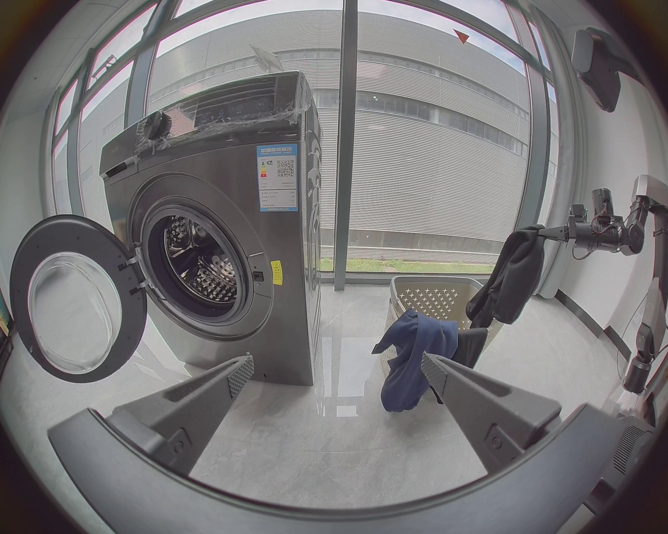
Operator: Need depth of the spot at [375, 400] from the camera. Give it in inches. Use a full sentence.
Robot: In camera coordinates, the spot at [375, 400] has a depth of 21.1 inches.
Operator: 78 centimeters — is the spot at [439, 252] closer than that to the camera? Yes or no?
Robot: No.
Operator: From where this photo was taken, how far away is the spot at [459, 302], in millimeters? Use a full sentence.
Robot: In this image, the depth of the spot at [459, 302] is roughly 640 millimeters.
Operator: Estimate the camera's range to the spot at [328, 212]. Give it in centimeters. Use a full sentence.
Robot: The z-distance from the camera to the spot at [328, 212] is 104.4 centimeters.
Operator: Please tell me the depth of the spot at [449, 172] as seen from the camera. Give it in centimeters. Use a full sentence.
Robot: The range from the camera to the spot at [449, 172] is 94.9 centimeters.
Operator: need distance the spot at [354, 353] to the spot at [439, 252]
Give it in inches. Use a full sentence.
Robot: Measured in 3D, the distance from the spot at [354, 353] to the spot at [439, 252] is 38.4 inches.
